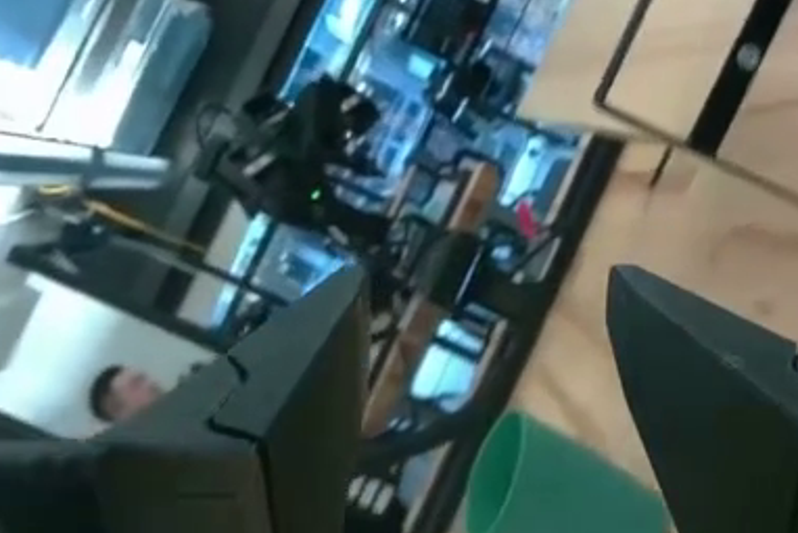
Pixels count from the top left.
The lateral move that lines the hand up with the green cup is 5.2 cm to the right.
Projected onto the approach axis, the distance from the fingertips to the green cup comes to 18.6 cm.
